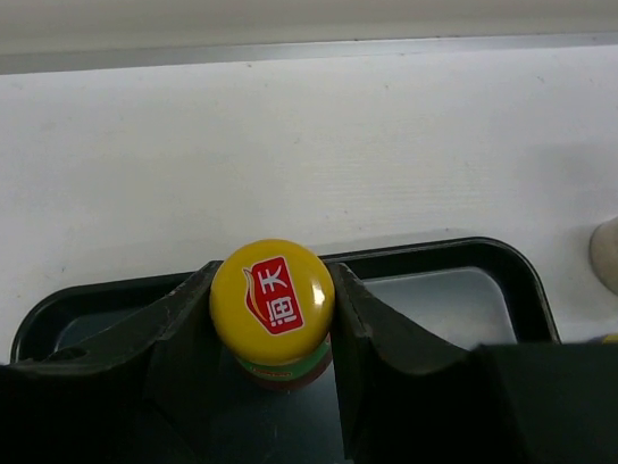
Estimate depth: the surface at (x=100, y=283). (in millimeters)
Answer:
Around 306 millimeters.
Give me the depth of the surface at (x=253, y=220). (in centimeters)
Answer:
About 32.8 centimeters.
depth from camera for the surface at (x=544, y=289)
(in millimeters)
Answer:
Maybe 324 millimeters.
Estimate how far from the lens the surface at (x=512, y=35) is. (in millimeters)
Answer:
401 millimeters or so.
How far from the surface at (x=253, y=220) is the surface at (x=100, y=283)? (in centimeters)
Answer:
~11.7 centimeters
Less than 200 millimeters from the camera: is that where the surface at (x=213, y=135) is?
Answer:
No.
